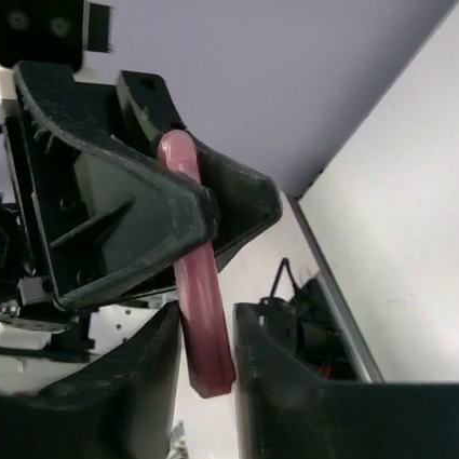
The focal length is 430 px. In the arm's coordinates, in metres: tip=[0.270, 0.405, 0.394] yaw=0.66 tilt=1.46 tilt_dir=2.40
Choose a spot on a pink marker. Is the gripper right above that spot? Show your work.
Pink marker: pixel (207, 348)
Where the gripper would land: right of the image
Error right in the image: about 0.015 m, after correcting for the viewing angle (in raw pixels, the point is left of the landing spot)
Error up in the image: about -0.018 m
Image right, in the arm's axes = (cos(yaw), sin(yaw)) = (cos(0.66), sin(0.66)) = (0.790, 0.613)
Image up, in the arm's axes = (-sin(yaw), cos(yaw)) = (-0.613, 0.790)
Move = error right * image right + error up * image up = 0.015 * (0.790, 0.613) + (-0.018) * (-0.613, 0.790) = (0.023, -0.005) m
Target = tip + move = (0.270, 0.405) + (0.023, -0.005) = (0.293, 0.400) m
Length of the move = sqrt(0.023^2 + (-0.005)^2) = 0.024 m
Lined up (within 0.02 m)? 0.024 >= 0.02, so no
